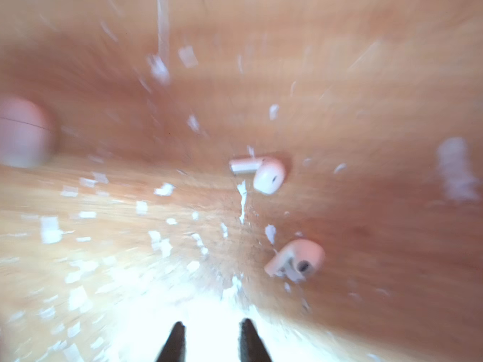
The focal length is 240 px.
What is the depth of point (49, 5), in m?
0.210
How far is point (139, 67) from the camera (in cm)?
17.7
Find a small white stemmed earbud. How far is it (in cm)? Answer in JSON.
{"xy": [270, 174], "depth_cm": 13.4}
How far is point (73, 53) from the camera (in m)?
0.198
